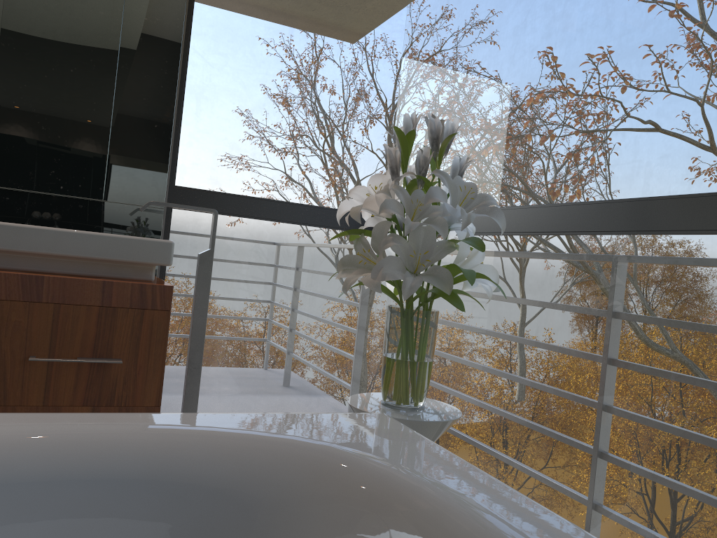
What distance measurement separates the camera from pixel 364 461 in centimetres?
108

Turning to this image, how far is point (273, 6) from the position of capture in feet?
27.3

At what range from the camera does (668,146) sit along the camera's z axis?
10.9ft

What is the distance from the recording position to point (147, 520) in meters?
1.03

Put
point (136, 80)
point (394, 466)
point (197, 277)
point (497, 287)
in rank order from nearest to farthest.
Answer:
point (394, 466)
point (497, 287)
point (197, 277)
point (136, 80)

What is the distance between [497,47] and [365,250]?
132 inches

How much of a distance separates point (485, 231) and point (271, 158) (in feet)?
10.8

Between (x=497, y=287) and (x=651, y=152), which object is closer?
(x=497, y=287)

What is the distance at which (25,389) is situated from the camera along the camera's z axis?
6.18 feet

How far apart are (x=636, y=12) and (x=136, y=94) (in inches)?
111

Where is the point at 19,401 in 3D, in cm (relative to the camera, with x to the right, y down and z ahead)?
(-103, 42, 188)

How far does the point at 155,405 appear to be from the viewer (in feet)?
6.69

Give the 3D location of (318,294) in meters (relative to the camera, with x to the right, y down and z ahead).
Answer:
(-0.54, 0.42, 8.29)

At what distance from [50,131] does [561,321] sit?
284cm

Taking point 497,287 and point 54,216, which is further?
point 54,216

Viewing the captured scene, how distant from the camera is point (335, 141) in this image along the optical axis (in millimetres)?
5472

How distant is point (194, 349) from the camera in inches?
89.2

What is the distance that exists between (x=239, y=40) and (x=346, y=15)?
13.7 feet

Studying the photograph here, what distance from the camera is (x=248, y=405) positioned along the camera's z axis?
7505 millimetres

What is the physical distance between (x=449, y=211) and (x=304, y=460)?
2.38ft

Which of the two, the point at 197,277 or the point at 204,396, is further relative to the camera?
the point at 204,396

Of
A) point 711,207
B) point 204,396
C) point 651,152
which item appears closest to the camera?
point 711,207

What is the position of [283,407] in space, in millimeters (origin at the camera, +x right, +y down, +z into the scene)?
(-915, 1774, 7622)
